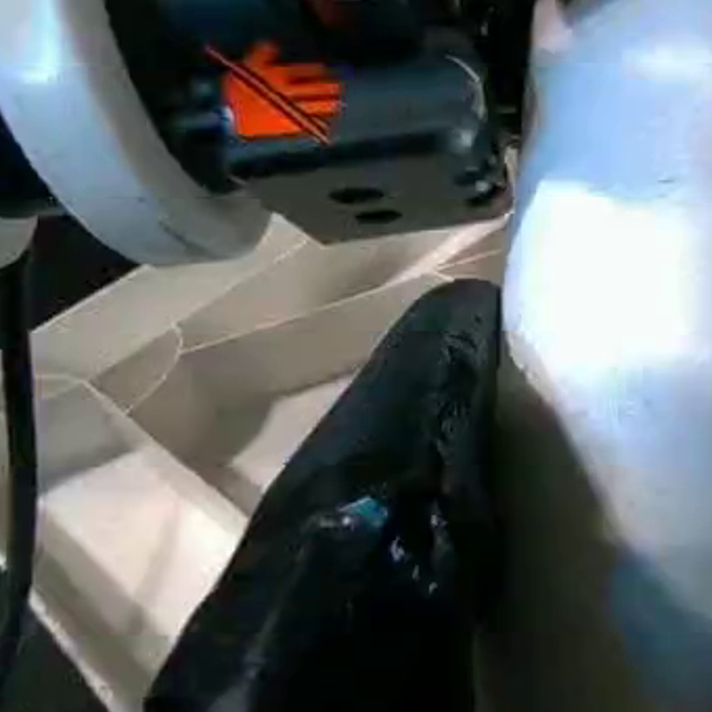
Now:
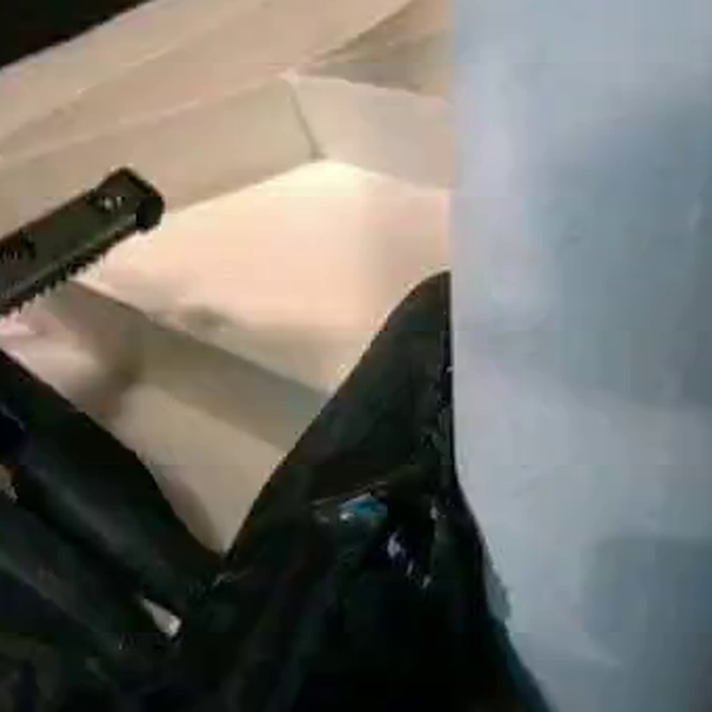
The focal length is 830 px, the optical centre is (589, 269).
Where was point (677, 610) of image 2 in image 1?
out of view
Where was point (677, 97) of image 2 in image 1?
out of view
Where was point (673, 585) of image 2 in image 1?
out of view
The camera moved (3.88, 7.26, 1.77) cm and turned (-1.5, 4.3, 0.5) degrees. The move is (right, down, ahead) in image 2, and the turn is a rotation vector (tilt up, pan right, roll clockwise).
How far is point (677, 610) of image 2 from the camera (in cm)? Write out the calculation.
Match in image 1: out of view, so can't triangulate
Estimated depth ~ 6.4 cm
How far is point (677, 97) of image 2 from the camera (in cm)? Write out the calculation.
Match in image 1: out of view, so can't triangulate
Estimated depth ~ 4.7 cm
